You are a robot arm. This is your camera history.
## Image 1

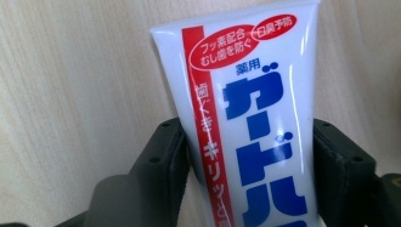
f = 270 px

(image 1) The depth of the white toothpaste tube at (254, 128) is 7.3 cm.
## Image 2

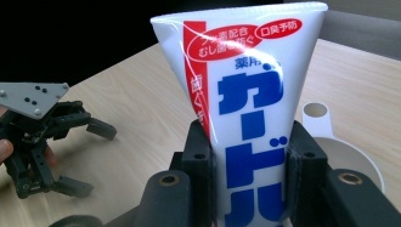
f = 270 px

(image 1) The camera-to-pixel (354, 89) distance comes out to 11.3 cm.
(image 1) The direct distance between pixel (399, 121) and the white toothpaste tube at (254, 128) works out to 8.6 cm.
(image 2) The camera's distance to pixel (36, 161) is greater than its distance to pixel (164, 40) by 22.8 cm.
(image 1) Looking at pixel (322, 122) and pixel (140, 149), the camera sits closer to pixel (322, 122).
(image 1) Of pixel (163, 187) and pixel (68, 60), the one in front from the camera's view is pixel (163, 187).
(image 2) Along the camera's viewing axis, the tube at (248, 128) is 8.0 cm out.
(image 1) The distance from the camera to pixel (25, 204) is 11.1 cm.
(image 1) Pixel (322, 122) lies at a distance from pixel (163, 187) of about 5.6 cm.
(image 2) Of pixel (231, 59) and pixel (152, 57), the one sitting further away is pixel (152, 57).
